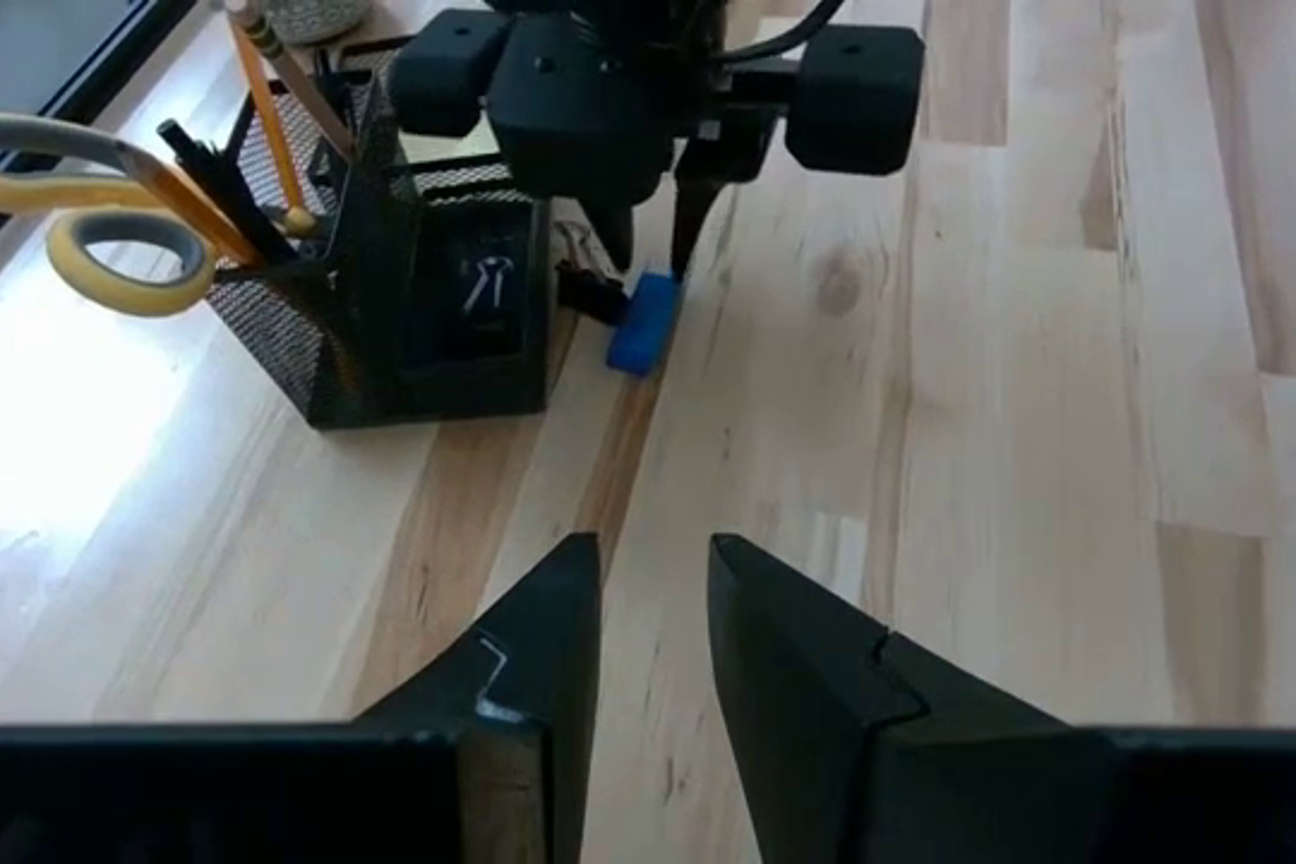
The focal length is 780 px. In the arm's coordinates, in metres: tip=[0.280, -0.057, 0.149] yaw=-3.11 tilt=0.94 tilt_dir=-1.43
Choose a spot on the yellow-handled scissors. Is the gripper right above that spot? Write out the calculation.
Yellow-handled scissors: pixel (63, 195)
Where the gripper would land: (706, 782)
Gap right in the image: about -0.153 m
Gap up in the image: about 0.120 m
Image right, in the arm's axes = (cos(yaw), sin(yaw)) = (cos(-3.11), sin(-3.11)) = (-1.000, -0.032)
Image up, in the arm's axes = (-sin(yaw), cos(yaw)) = (0.032, -1.000)
Move = gap right * image right + gap up * image up = -0.153 * (-1.000, -0.032) + 0.120 * (0.032, -1.000) = (0.157, -0.115) m
Target = tip + move = (0.280, -0.057) + (0.157, -0.115) = (0.437, -0.172) m
Length of the move = sqrt(0.157^2 + (-0.115)^2) = 0.195 m
Lined up (within 0.02 m)? 0.195 >= 0.02, so no
